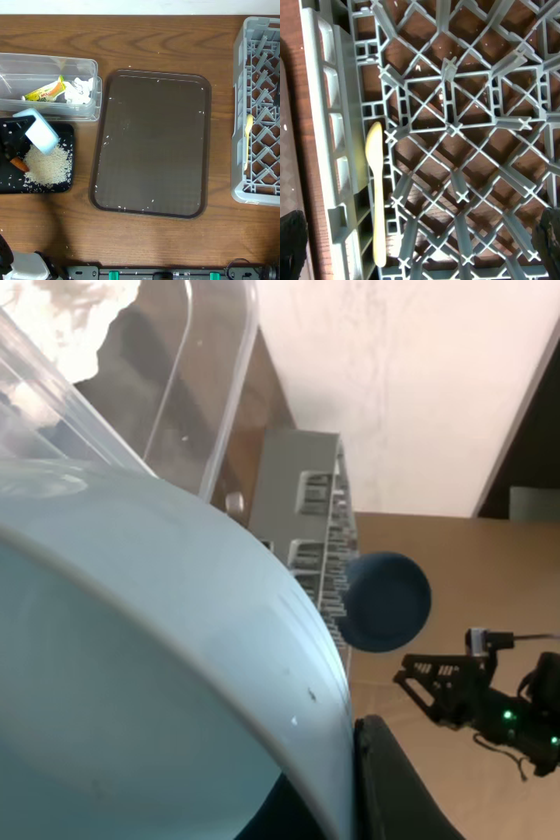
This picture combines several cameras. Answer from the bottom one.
Prompt: Depth to the point at (403, 333), please. Answer in centimetres.
Response: 60.6 cm

Prompt: Range to the point at (378, 757), in centimetres?
Response: 7.1 cm

Prompt: In three-dimensional space, how far apart are the point at (263, 371) and the point at (403, 333), in centimetres?
Response: 18.2 cm

Prompt: How much greater is the camera distance to the point at (452, 486) than to the point at (320, 538), in centimetres?
Response: 39.4 cm

Prompt: How far away does the point at (263, 371) sit from the point where this was shot, in centimetres?
Response: 65.3 cm

